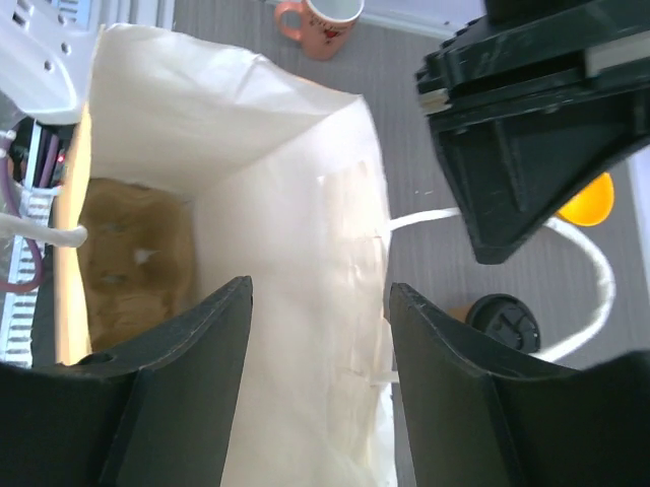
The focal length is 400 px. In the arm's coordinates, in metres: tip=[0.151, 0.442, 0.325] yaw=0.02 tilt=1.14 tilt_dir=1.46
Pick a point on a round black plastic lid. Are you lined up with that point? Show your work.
Round black plastic lid: pixel (498, 315)
Where the gripper would land, going straight down: (246, 324)
Error right in the picture ≈ 0.235 m
Error up in the picture ≈ 0.009 m
Picture right, in the arm's axes = (cos(yaw), sin(yaw)) = (cos(0.02), sin(0.02)) = (1.000, 0.020)
Picture up, in the arm's axes = (-sin(yaw), cos(yaw)) = (-0.020, 1.000)
Move = error right × picture right + error up × picture up = 0.235 × (1.000, 0.020) + 0.009 × (-0.020, 1.000) = (0.235, 0.014) m
New position = tip + move = (0.151, 0.442) + (0.235, 0.014) = (0.386, 0.456) m
Length of the move = √(0.235² + 0.014²) = 0.235 m
Lined up (within 0.02 m)? 0.235 ≥ 0.02, so no
